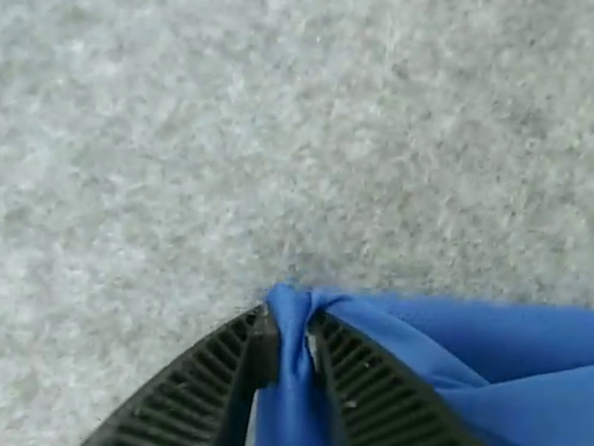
For pixel (x=495, y=151) versus pixel (x=410, y=393), closer to the camera is pixel (x=410, y=393).
The Euclidean distance from pixel (x=525, y=121) to pixel (x=171, y=30) measures 85 mm.
The distance between the camera and pixel (x=521, y=396) comes out to 122 mm.
From the lens, pixel (x=171, y=30) is about 115 mm away.
The real-world distance between pixel (x=200, y=15) and pixel (x=410, y=393) is approximately 89 mm.
The distance between the camera and pixel (x=525, y=121) comes out to 128 mm.
From pixel (x=521, y=396) to pixel (x=495, y=151) it is 59 mm.
